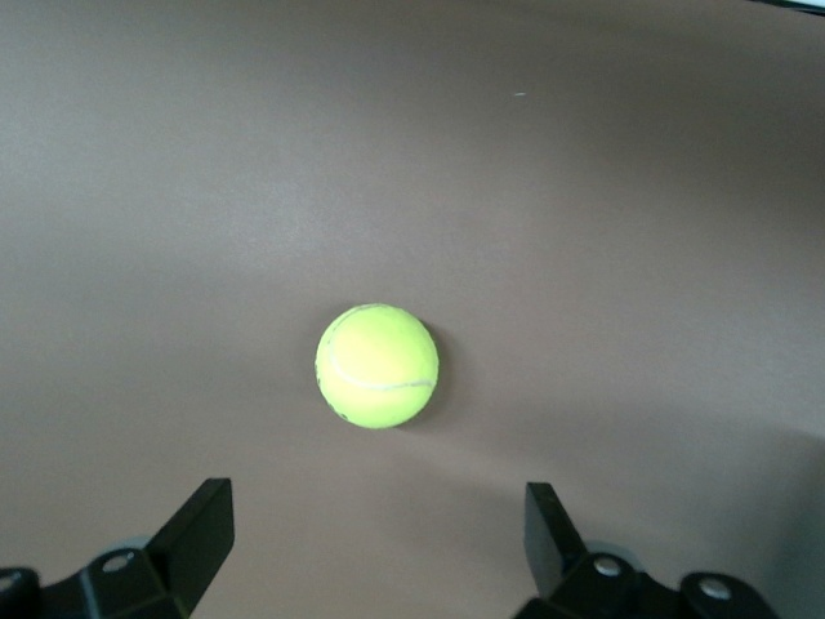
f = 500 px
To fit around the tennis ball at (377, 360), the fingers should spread 6.5 centimetres.
